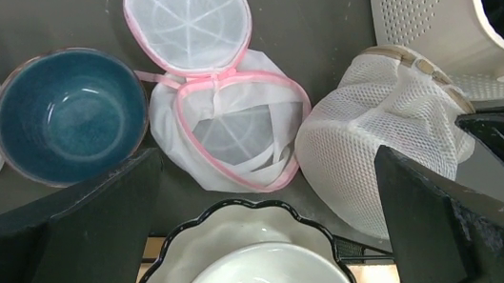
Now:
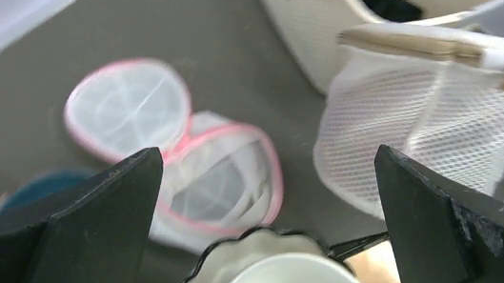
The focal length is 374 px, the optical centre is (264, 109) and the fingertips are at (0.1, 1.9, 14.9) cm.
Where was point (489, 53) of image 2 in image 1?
out of view
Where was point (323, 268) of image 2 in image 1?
[324, 268]
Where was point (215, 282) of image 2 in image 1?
[213, 234]
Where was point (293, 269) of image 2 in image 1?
[294, 260]
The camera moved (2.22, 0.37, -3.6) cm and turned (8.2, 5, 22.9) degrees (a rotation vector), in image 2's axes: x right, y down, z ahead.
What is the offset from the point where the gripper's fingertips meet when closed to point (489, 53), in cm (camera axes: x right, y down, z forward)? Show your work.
Same point in image 1: out of view, so can't triangulate
Estimated depth ≈ 21.0 cm
Right of the camera ≈ 12.8 cm
Down from the camera ≈ -3.2 cm
Offset = (right, down, depth) - fingertips = (12.8, -3.2, 21.0) - (0.1, 1.9, 14.9) = (12.7, -5.1, 6.1) cm
Is that point where the fingertips would close? no
